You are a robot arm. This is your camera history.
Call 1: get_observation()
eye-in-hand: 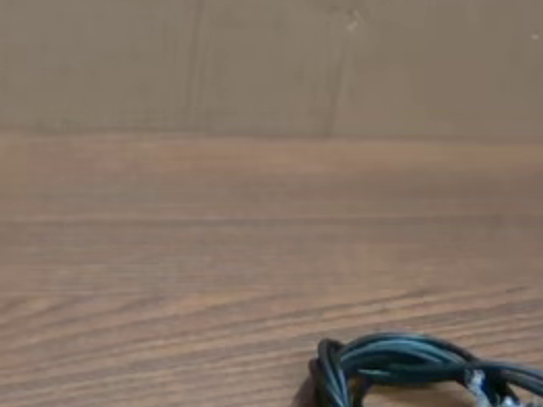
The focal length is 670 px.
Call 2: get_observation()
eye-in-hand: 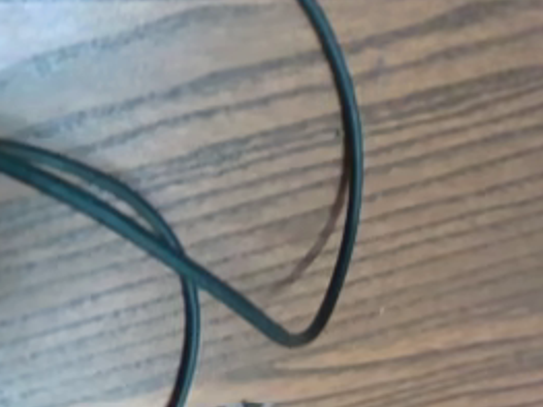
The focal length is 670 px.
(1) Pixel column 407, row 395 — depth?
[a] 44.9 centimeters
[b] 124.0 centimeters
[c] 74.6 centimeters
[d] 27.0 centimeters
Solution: d
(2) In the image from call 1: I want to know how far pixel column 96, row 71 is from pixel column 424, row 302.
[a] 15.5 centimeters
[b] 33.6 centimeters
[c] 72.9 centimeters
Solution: b
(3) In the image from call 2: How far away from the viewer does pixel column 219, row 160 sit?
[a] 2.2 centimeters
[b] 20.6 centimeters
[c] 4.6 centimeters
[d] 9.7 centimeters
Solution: b
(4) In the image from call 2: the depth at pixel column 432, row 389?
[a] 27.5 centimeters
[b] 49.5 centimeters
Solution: a
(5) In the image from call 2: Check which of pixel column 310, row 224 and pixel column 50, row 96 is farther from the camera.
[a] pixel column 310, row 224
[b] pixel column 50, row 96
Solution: a
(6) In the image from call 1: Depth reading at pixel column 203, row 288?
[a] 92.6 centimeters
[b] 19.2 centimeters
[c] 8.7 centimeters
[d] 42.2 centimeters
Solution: d
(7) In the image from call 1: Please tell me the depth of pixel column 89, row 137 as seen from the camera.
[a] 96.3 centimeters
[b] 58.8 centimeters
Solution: b
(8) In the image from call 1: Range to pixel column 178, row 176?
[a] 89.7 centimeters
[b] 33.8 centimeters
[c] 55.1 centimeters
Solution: c
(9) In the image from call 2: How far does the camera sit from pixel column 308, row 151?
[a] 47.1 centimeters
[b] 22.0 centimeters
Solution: b
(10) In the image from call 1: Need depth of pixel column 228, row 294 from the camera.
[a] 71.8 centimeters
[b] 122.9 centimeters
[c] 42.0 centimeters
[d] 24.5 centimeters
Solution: c
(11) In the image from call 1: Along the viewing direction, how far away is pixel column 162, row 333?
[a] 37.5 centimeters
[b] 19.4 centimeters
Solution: a
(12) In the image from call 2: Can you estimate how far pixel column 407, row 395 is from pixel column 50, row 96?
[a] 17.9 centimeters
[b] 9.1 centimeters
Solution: a
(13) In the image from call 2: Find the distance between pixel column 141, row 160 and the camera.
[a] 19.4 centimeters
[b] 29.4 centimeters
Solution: a
